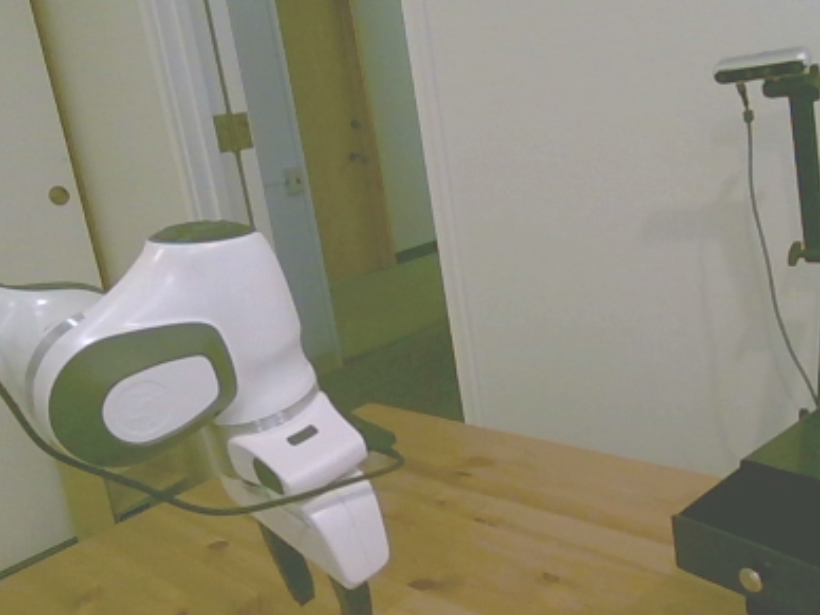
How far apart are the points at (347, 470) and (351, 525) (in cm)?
3.7
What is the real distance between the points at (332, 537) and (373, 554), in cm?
3.7
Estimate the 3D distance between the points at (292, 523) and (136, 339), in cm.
19.5
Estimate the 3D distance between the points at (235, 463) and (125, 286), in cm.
14.7
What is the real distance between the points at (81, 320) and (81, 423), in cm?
7.1
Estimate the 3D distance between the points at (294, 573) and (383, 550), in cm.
16.2
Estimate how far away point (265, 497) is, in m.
0.647
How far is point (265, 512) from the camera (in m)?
0.660
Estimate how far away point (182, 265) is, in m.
0.532
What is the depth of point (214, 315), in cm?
54.1
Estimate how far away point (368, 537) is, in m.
0.584
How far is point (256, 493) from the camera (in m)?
0.658
